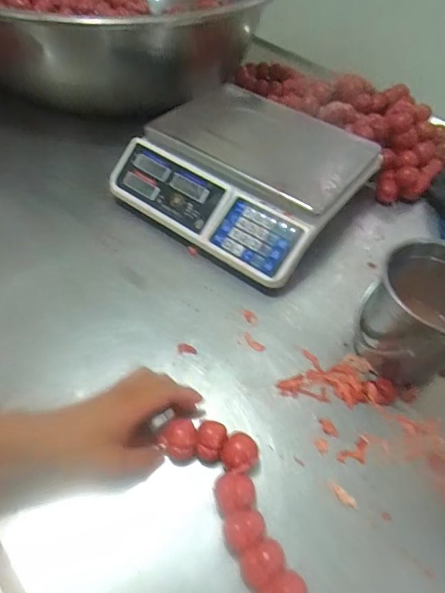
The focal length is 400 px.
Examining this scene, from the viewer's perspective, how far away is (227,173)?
1.967 feet

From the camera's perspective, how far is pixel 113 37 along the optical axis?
0.66 metres

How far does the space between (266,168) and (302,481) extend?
45.8cm

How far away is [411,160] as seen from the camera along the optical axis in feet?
2.28

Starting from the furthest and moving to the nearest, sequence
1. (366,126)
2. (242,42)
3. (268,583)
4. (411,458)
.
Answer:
(242,42), (366,126), (411,458), (268,583)

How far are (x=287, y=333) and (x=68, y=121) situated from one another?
65.5 cm

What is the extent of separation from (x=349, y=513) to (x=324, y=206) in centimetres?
37.6

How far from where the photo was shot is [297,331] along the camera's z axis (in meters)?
0.53

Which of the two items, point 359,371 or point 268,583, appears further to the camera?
point 359,371

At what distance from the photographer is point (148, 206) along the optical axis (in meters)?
0.62

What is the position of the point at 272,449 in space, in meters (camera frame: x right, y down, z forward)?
(0.054, 0.167, 0.440)

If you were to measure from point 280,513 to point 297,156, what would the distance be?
50.5cm

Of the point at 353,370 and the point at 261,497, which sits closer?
the point at 261,497

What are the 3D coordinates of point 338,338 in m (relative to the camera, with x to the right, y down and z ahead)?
(0.150, 0.055, 0.522)

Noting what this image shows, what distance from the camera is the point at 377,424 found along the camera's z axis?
46.0 centimetres

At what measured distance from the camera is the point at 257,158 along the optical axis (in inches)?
25.75

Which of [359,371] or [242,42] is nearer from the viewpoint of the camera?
[359,371]

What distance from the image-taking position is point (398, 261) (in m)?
0.47

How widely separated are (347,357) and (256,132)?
40.0 cm

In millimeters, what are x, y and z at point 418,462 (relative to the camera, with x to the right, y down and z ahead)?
(211, 179, 435)

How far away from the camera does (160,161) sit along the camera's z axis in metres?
0.63

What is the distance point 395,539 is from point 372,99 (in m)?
0.73

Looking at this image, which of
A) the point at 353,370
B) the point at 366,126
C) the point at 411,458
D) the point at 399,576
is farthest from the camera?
the point at 366,126
